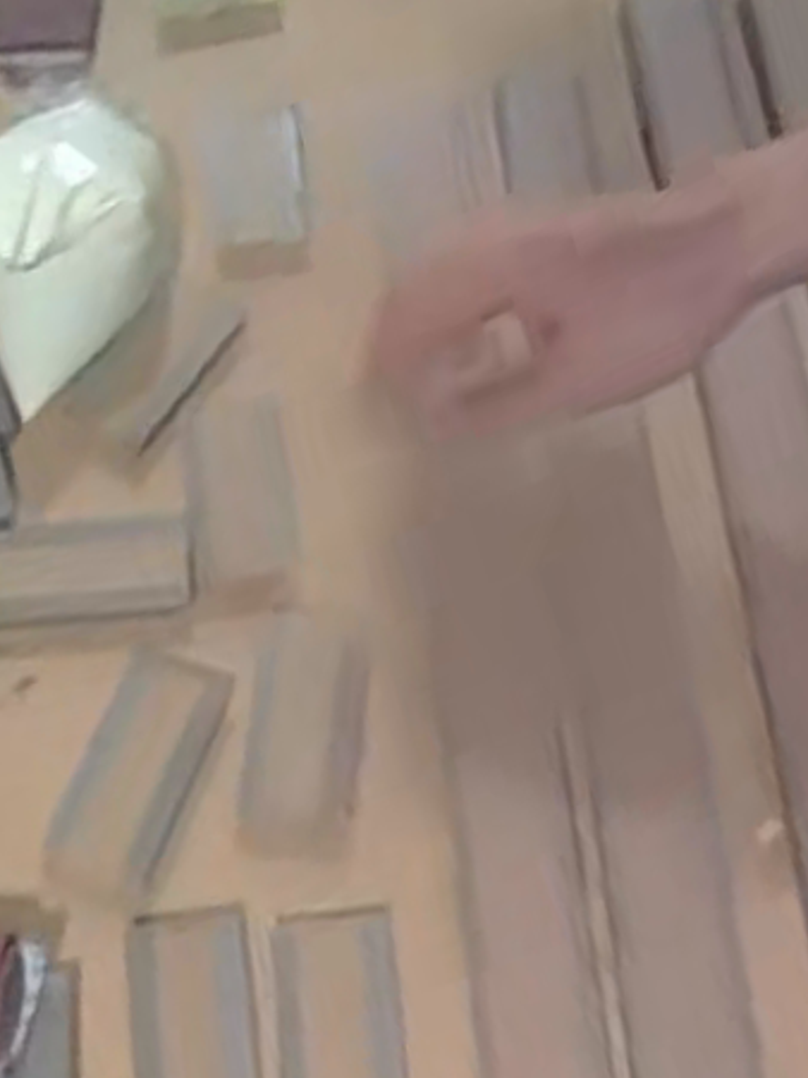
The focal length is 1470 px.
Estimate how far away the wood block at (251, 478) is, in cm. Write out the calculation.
Edge pixels: (232, 397), (252, 578)
Real size ≈ 7.4 cm
Size in the image = √((252 − 232)² + (578 − 397)²) = 182 px
Depth = focal length × real size ÷ size in the image = 1470 × 7.4 ÷ 182 = 59.8 cm
